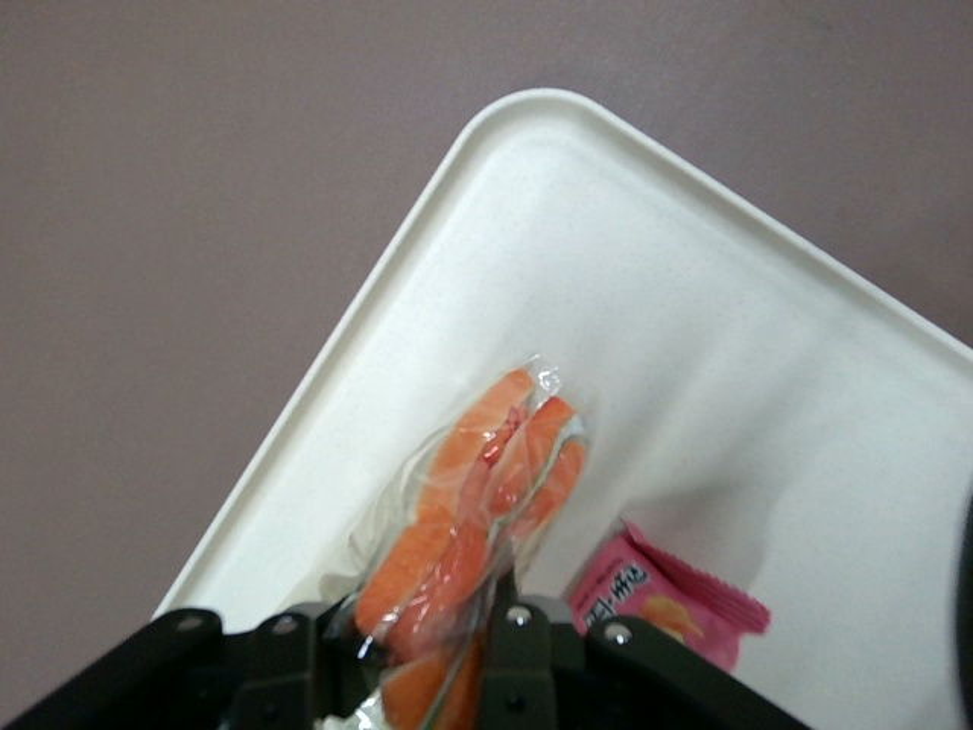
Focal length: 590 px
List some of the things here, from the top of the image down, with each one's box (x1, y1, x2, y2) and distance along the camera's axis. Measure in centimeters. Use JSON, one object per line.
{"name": "white tray", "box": [160, 90, 973, 730], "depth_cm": 20.5}
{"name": "pink snack packet", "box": [569, 520, 771, 671], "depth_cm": 19.0}

